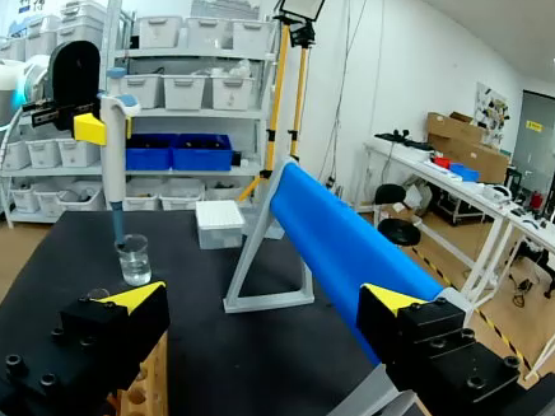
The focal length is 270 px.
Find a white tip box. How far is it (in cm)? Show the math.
Position in the image: (220, 221)
Edge pixels: (197, 226), (245, 222)
Size in the image = sqrt((245 - 197)^2 + (226 - 222)^2) = 48 px
Physical size ≈ 10.9 cm
Distance = focal length * physical size / size in the image = 270 * 10.9 / 48 = 61.3 cm
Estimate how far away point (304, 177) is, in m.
0.307
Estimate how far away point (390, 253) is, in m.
0.165
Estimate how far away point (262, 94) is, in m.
2.120
